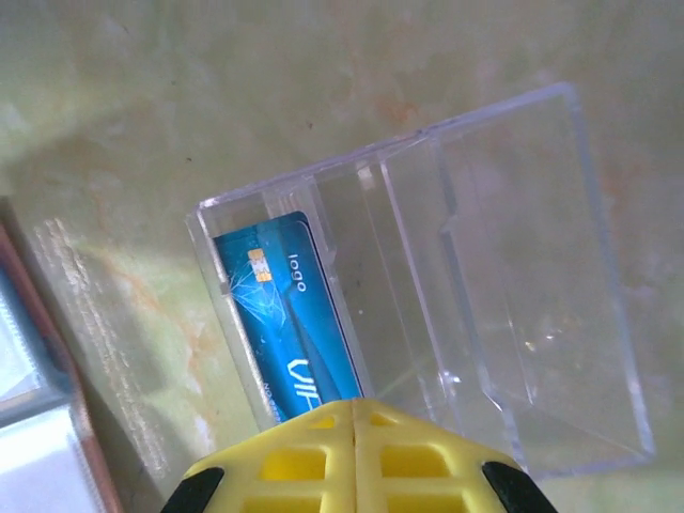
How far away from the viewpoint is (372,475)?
6.1 centimetres

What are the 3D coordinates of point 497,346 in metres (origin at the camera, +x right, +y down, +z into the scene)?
(0.063, 0.037, 0.172)

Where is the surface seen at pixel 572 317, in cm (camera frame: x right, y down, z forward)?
(9.5, 2.5, 17.2)

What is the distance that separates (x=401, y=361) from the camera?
0.170m

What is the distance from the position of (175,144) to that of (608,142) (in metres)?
0.170

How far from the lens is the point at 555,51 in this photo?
160mm

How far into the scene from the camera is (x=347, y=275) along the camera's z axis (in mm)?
164

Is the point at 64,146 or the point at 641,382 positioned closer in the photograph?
the point at 64,146

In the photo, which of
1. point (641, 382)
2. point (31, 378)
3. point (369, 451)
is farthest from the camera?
point (641, 382)

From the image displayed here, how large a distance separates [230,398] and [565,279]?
14.6 centimetres

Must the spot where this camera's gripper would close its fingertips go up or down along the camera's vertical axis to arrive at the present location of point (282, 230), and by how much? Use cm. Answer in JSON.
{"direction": "up", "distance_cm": 4.4}

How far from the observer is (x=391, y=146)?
16.0 cm

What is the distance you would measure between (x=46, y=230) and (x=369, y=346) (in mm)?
133

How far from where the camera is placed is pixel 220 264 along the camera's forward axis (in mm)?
146

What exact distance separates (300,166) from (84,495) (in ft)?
0.489

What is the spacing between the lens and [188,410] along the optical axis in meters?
0.169

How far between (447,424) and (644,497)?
9.9 centimetres

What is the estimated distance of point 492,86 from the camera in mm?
160

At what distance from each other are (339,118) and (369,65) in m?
0.023

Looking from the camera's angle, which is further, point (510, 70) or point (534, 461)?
point (534, 461)

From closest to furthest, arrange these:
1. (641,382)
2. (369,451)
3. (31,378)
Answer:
1. (369,451)
2. (31,378)
3. (641,382)

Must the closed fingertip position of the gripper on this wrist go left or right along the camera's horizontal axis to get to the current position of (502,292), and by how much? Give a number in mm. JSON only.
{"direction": "right", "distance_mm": 62}

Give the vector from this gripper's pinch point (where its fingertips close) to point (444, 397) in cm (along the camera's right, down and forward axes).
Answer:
(4.0, 2.2, 8.0)

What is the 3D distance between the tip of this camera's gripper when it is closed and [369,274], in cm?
7.8

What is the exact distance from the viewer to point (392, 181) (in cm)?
16.2

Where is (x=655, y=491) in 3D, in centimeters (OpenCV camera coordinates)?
(13.9, 10.5, 18.5)
